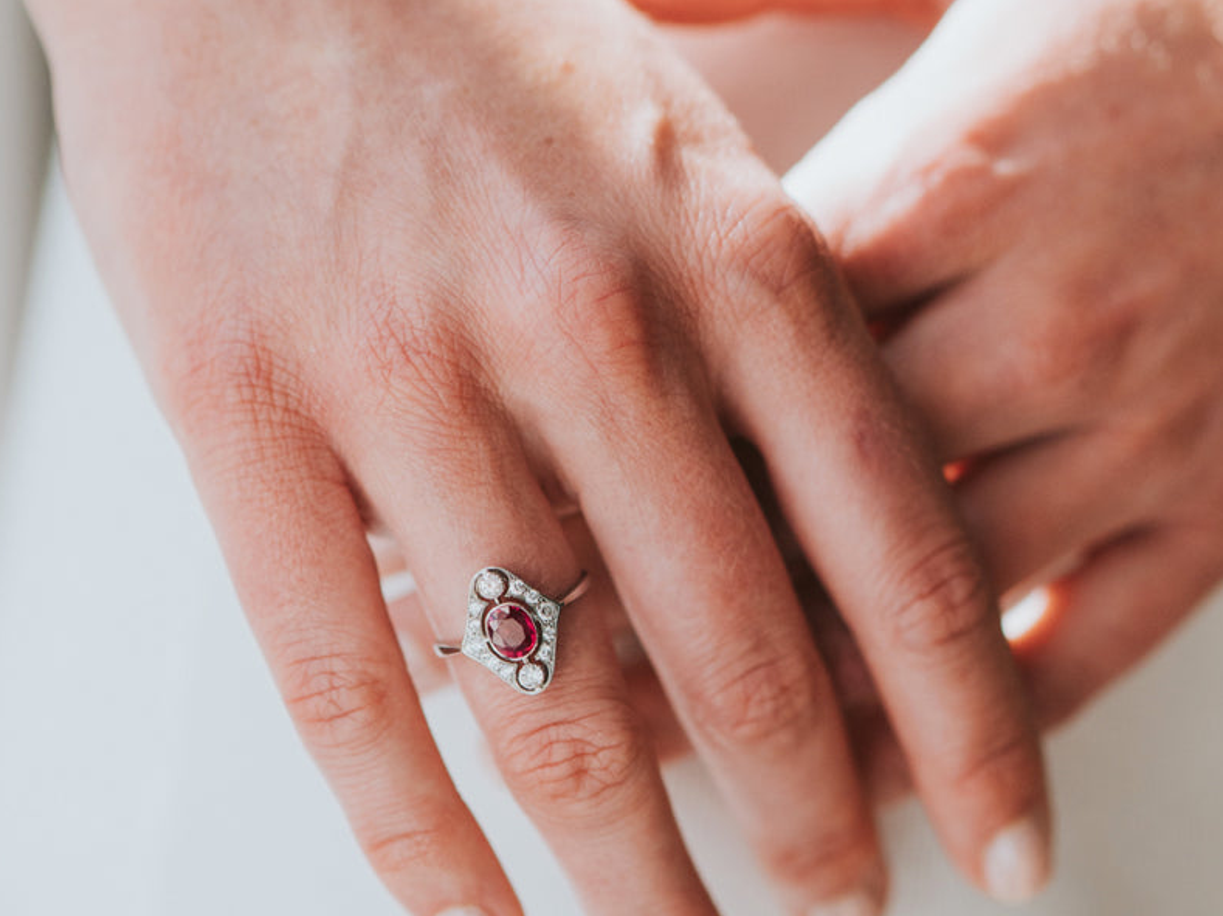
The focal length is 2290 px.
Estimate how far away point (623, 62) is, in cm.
30.8
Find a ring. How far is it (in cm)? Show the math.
Position in the image: (512, 628)
Edges: (509, 684), (513, 572)
Apparent size = sqrt((513 - 509)**2 + (684 - 572)**2) = 112 px
True size ~ 1.4 cm
Depth = focal length * true size / apparent size = 2290 * 1.4 / 112 = 28.6 cm
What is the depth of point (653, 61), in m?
0.31
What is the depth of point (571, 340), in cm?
29.0
